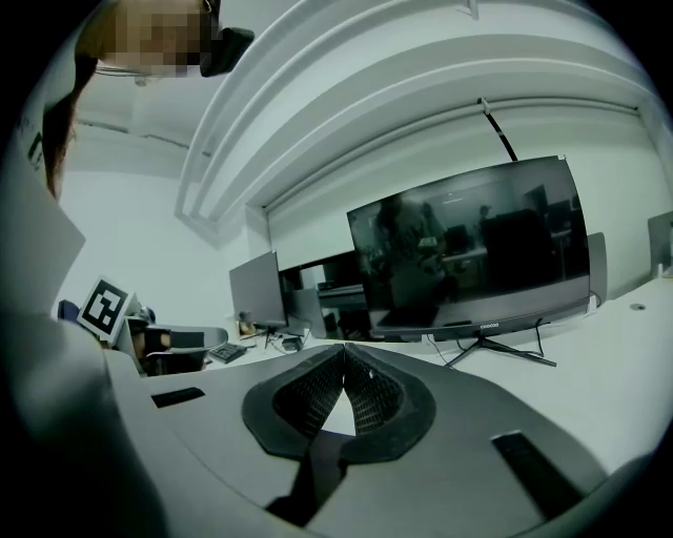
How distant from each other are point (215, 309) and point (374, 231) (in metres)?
1.901

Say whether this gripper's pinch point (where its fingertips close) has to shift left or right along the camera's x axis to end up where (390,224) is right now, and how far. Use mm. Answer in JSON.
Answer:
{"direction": "right", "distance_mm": 121}

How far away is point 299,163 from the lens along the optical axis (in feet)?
2.835

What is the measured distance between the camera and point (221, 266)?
152.2 centimetres

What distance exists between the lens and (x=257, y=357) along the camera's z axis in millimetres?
590

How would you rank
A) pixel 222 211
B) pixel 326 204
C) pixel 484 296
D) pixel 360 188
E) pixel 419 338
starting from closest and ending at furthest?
pixel 484 296 < pixel 419 338 < pixel 360 188 < pixel 326 204 < pixel 222 211

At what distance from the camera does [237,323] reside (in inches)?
36.16

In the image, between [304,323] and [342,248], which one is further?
[342,248]

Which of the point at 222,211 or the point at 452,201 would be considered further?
the point at 222,211

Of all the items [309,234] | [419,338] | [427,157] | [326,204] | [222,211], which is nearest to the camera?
[419,338]

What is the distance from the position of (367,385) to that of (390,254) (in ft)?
1.104

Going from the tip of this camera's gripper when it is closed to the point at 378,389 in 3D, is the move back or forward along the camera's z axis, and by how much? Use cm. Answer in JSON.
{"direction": "back", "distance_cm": 4.0}

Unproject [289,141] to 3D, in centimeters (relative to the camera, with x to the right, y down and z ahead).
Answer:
(-35.5, -84.0, 83.6)

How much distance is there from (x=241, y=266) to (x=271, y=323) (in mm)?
411

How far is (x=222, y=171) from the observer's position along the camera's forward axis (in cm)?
94.1

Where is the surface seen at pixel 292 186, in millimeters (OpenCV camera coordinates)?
(-381, -621, 1069)

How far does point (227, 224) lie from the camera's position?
4.485ft

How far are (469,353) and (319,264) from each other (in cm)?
95.6

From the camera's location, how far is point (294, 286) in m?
1.320

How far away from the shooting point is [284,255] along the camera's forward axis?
120.1 cm

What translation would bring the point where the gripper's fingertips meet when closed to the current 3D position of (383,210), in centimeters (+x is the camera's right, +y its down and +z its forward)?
(10.5, -20.0, 26.9)

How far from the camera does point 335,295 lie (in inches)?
41.99

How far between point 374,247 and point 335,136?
0.739m

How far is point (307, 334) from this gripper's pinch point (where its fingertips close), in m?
0.683

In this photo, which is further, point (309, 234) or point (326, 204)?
point (309, 234)

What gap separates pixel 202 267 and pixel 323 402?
2.036 meters

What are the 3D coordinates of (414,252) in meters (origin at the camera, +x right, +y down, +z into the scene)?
(0.165, -0.039, 0.350)
